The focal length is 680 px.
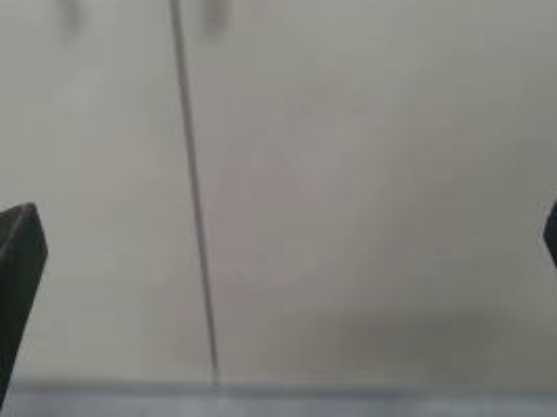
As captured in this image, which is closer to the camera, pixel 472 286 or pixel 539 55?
pixel 539 55

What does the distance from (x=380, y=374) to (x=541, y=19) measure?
41.4 cm

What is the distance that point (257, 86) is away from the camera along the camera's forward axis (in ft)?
1.396

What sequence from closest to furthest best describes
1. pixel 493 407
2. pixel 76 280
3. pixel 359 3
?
pixel 359 3 → pixel 76 280 → pixel 493 407

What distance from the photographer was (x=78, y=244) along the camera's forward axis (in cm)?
53.1

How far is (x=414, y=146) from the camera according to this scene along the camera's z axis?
46.8cm

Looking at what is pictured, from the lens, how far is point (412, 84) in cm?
42.9

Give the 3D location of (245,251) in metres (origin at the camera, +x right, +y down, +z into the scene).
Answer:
(-0.027, 0.035, 0.543)

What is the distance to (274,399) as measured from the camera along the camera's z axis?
2.729 feet

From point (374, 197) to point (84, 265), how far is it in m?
0.241

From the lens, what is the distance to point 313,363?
2.221 ft

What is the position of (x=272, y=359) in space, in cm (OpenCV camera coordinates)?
(-0.6, 15.2, 66.8)

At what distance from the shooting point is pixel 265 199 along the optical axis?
49.9cm

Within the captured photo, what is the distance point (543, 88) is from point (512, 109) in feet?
0.073

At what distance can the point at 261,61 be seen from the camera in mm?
413

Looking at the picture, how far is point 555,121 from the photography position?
0.456m

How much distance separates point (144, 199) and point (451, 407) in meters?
0.515

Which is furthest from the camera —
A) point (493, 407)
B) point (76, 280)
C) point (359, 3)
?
point (493, 407)

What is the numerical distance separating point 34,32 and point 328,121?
0.188 meters

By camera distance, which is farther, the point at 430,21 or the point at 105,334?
the point at 105,334

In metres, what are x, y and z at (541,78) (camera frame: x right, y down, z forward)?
(0.162, -0.080, 0.429)

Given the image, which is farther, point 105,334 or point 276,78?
point 105,334

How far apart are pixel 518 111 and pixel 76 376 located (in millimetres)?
495
